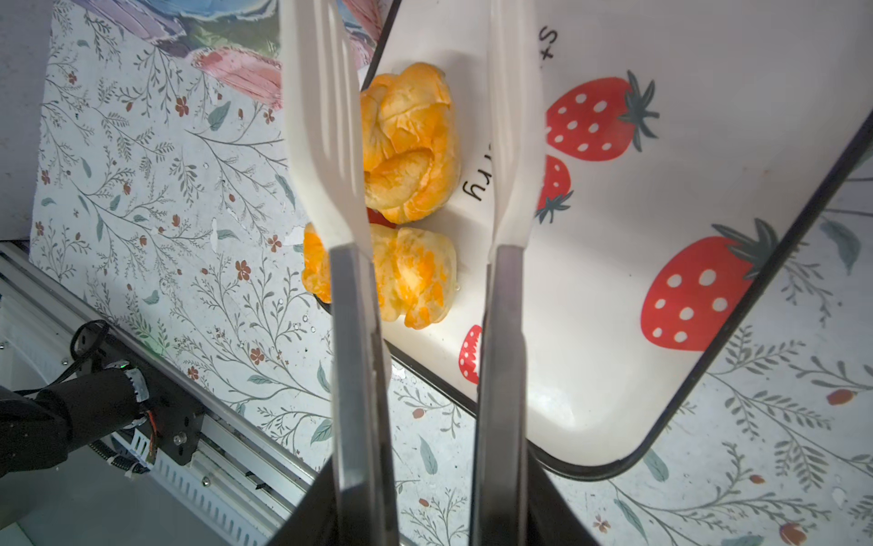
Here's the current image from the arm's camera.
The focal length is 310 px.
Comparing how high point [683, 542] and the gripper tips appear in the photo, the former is lower.
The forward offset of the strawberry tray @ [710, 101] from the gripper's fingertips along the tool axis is 13 centimetres.
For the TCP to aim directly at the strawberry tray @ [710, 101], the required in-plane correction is 16 centimetres right and 9 centimetres up.
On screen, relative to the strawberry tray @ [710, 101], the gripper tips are lower.
